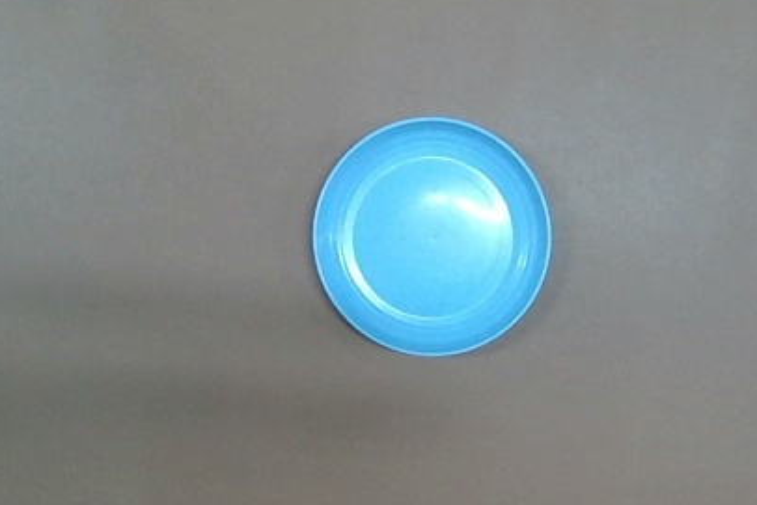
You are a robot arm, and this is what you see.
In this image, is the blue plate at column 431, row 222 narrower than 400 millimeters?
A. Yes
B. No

A. Yes

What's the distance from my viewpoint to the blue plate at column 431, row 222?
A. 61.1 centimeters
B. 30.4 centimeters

A. 61.1 centimeters

